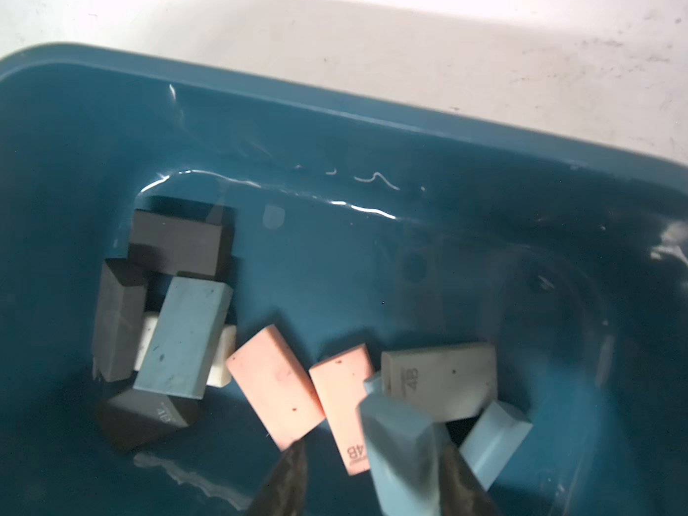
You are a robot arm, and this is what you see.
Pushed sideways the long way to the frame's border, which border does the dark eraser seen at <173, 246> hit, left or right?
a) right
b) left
a
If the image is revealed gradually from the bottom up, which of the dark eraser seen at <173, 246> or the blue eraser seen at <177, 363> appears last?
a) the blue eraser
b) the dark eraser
b
